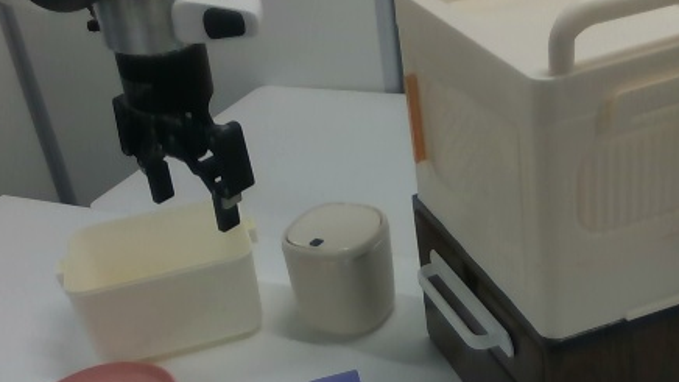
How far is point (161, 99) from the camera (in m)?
0.775
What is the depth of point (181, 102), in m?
0.780
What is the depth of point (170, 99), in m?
0.775
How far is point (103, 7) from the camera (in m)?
0.734
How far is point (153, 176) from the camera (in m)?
0.883
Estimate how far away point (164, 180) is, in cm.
89.4
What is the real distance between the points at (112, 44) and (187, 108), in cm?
7.6
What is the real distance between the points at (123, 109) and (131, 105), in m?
0.063
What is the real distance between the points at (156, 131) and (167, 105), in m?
0.051
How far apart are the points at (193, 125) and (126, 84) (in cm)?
6.3
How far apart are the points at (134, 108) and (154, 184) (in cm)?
11.1
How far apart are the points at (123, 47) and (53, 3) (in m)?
0.098
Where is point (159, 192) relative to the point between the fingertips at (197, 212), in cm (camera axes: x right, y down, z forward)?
-3.8, -2.1, 1.4
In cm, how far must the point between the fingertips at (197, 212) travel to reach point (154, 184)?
4.9
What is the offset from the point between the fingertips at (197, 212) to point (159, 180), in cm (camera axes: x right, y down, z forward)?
-3.7, -3.2, 1.0
